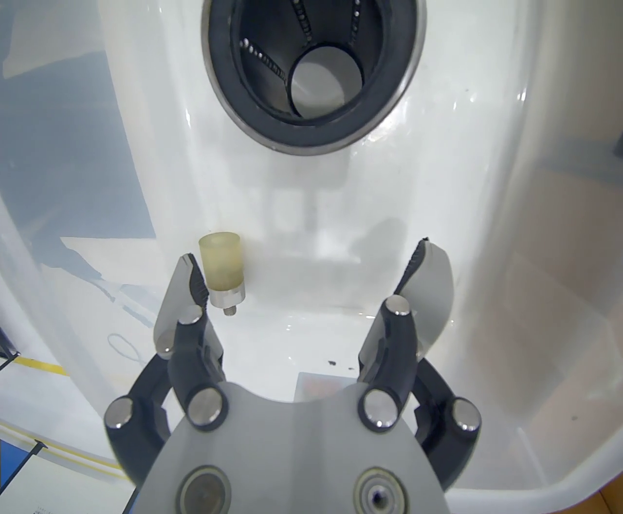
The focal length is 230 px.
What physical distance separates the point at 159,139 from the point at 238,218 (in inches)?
2.52

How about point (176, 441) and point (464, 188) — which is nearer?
point (176, 441)

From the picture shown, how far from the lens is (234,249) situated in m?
0.15

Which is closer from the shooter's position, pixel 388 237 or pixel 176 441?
pixel 176 441

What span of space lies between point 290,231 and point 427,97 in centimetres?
9.9

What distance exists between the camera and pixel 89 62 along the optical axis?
0.30 meters

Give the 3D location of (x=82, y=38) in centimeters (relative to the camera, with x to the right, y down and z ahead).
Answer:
(-31.3, -29.3, 29.2)

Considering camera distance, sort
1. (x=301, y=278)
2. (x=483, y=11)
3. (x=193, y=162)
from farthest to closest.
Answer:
(x=301, y=278) → (x=193, y=162) → (x=483, y=11)

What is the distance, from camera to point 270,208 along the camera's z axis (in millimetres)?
142

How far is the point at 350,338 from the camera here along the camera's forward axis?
177 millimetres

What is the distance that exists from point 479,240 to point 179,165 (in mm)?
180

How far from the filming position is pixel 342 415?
0.06 m

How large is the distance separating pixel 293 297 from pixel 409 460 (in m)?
0.13

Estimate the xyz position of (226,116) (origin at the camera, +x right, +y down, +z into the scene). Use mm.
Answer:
(-41, -69, 122)

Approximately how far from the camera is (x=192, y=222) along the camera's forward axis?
6.13 inches

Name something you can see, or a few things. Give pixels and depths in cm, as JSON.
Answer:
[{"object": "metal stud", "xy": [222, 271], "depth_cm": 14.3}]

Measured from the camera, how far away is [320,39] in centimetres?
9.7

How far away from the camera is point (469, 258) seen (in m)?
0.13
